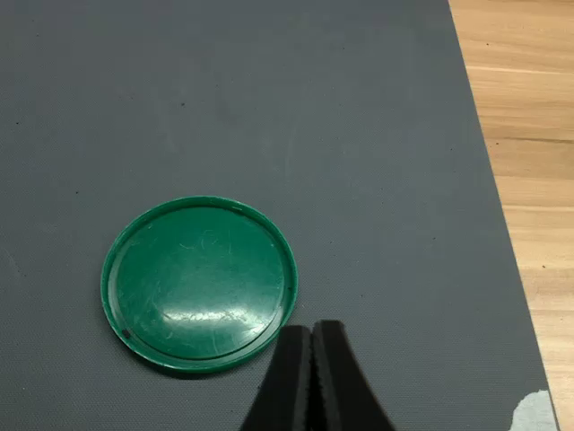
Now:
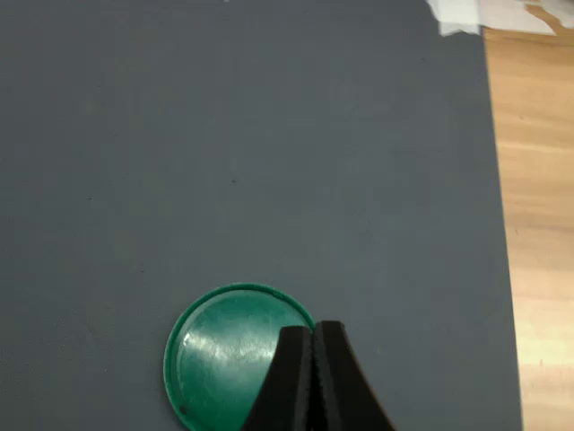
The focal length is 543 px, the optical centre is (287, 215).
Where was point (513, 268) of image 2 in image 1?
[498, 177]
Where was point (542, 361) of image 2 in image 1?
[543, 267]
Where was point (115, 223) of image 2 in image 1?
[47, 145]
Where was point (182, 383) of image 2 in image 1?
[125, 304]
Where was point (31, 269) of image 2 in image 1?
out of view
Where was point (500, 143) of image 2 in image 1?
[469, 66]
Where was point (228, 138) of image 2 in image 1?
[177, 65]
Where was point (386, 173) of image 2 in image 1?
[351, 94]
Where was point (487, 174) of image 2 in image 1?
[458, 93]
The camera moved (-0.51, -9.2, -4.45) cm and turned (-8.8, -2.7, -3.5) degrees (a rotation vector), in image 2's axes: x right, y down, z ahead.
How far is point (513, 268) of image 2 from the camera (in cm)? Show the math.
Same point in image 1: (498, 177)
Lens distortion: small
Without the rotation = (498, 177) rotated by (8.8, 2.7, 3.5) degrees = (538, 104)
Disparity in y = 104 - 268 = -164 px
Pixels from centre = 104 - 215 = -111 px
Depth = (focal length × move down - pixels from centre × move ahead) / disparity = (543 × (-9.2) - (-111) × (-4.45)) / (-164) = (-4995.6 - 493.95) / (-164) = -5489.55 / (-164) = 33.5 cm
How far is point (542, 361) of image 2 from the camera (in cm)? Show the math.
Same point in image 1: (543, 267)
Lens distortion: small
Without the rotation = (543, 267) rotated by (8.8, 2.7, 3.5) degrees = (572, 200)
Disparity in y = 200 - 361 = -161 px
Pixels from centre = 200 - 215 = -15 px
Depth = (focal length × move down - pixels from centre × move ahead) / disparity = (543 × (-9.2) - (-15) × (-4.45)) / (-161) = (-4995.6 - 66.75) / (-161) = -5062.35 / (-161) = 31.4 cm
